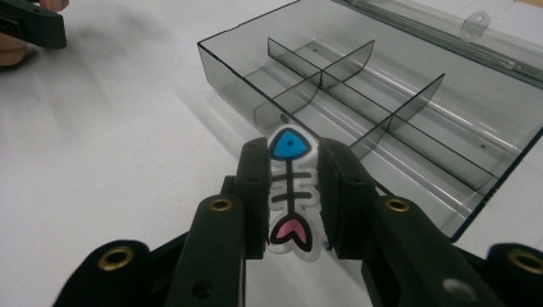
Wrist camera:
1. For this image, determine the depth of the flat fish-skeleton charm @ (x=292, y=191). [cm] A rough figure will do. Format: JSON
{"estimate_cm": 9}
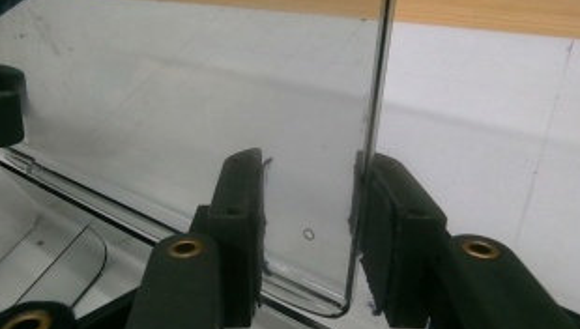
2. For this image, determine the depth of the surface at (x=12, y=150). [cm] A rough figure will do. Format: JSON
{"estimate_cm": 19}
